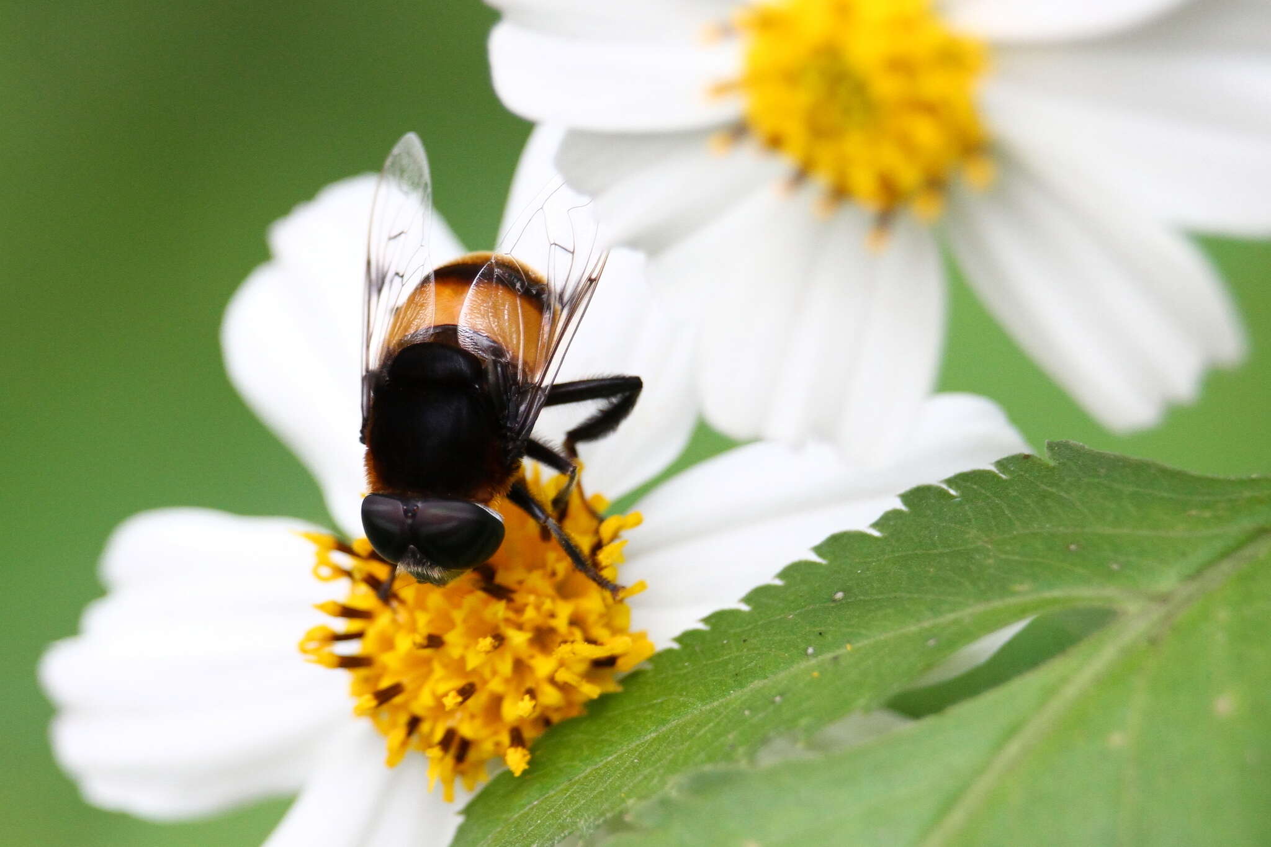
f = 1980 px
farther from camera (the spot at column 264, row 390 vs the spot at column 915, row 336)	spot at column 264, row 390
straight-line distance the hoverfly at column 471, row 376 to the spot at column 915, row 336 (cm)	1.6
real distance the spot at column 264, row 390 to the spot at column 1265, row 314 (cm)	3.3
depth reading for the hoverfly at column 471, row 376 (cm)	5.8
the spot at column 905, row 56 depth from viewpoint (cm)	4.3
